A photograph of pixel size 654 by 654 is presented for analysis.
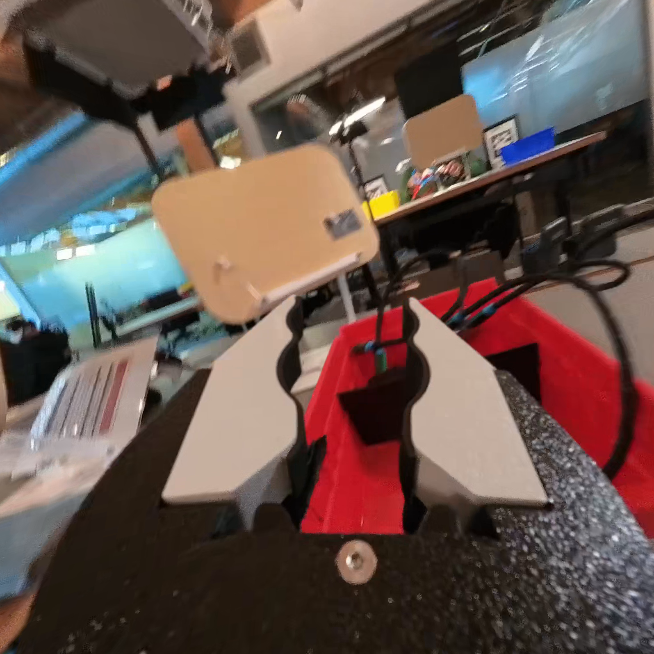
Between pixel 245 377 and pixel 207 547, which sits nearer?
pixel 207 547

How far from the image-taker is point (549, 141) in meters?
1.665

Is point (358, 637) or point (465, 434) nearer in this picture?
point (358, 637)

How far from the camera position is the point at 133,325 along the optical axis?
8.588 feet

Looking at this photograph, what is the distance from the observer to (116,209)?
483.3cm

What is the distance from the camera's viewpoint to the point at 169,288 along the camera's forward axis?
5.105m

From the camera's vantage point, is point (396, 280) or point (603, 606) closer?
point (603, 606)

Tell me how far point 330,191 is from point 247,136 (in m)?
3.955

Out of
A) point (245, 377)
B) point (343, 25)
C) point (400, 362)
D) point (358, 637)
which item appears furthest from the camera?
point (343, 25)

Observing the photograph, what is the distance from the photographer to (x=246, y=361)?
0.097 m

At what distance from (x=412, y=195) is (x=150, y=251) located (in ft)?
13.491

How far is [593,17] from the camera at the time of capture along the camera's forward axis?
9.219ft

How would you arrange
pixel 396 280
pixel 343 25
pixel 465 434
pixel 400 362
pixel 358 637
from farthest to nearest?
pixel 343 25
pixel 396 280
pixel 400 362
pixel 465 434
pixel 358 637

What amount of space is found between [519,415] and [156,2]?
773mm

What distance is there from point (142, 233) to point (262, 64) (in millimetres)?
2715

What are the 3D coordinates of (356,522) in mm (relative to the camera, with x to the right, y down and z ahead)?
(25, 161, 268)

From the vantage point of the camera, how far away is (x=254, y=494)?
0.066m

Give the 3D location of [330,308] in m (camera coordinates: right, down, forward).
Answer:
(0.062, -0.225, 4.139)

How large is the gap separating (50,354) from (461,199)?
2.393 m

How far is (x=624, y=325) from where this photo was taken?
1.235 feet

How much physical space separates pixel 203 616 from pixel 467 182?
1908 mm

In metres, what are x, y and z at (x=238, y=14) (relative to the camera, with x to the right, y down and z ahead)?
(-0.866, -3.121, 3.434)

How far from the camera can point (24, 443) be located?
1.284 feet
